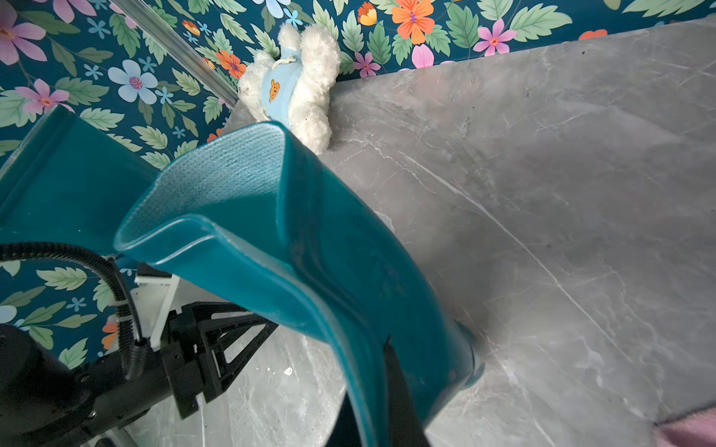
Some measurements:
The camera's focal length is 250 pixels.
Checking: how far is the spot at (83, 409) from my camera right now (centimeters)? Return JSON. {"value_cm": 19.7}
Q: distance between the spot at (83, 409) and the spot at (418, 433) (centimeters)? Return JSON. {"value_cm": 28.8}
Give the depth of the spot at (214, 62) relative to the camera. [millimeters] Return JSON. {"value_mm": 644}
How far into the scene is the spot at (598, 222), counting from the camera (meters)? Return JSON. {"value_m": 0.264}
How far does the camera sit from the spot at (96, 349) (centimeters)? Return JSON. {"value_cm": 59.2}
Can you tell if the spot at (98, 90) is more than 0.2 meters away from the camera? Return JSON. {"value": true}
